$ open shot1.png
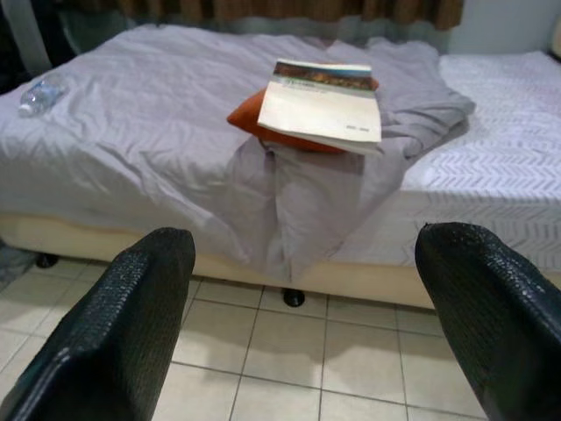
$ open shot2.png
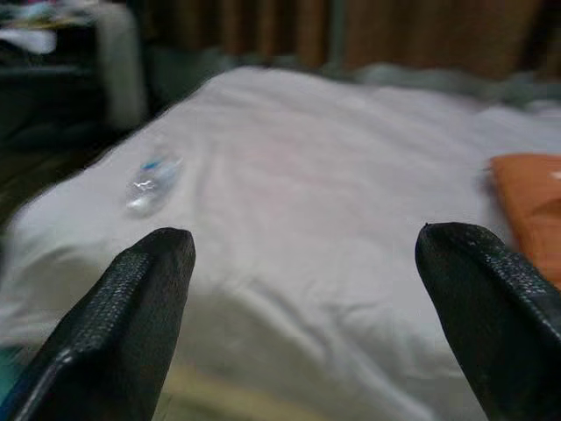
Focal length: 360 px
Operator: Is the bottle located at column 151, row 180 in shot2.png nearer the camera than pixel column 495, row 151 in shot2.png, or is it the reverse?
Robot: bottle located at column 151, row 180 in shot2.png
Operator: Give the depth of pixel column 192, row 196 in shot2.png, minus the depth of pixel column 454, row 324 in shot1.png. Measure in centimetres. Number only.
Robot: 54.0
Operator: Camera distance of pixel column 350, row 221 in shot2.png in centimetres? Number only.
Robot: 59.7
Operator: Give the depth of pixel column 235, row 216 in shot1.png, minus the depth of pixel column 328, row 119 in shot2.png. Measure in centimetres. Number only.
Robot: -19.9
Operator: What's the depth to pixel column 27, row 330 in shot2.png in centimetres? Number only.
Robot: 55.6
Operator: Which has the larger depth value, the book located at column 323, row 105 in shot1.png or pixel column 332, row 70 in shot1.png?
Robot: pixel column 332, row 70 in shot1.png
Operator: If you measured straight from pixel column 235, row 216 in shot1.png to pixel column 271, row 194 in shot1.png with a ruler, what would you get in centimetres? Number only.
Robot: 9.6
